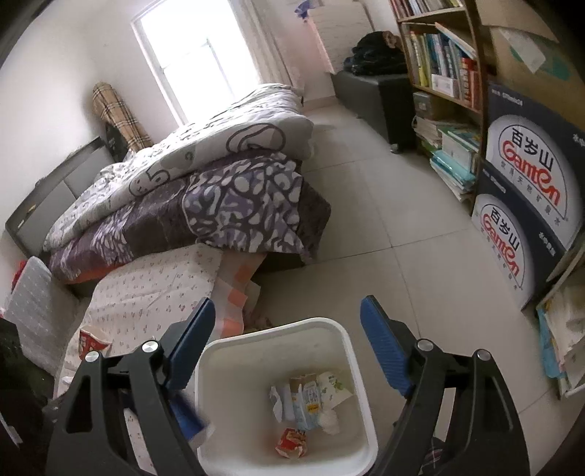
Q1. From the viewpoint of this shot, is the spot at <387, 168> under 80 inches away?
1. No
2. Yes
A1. 2. Yes

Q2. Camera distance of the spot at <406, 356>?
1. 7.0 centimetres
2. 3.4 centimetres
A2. 1. 7.0 centimetres

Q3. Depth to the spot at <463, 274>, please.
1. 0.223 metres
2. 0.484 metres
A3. 2. 0.484 metres

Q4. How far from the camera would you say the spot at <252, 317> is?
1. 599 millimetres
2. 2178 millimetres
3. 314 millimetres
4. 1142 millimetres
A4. 1. 599 millimetres

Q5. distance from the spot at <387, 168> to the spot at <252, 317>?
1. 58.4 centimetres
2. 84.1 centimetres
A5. 2. 84.1 centimetres

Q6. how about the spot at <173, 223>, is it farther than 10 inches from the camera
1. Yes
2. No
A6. 1. Yes

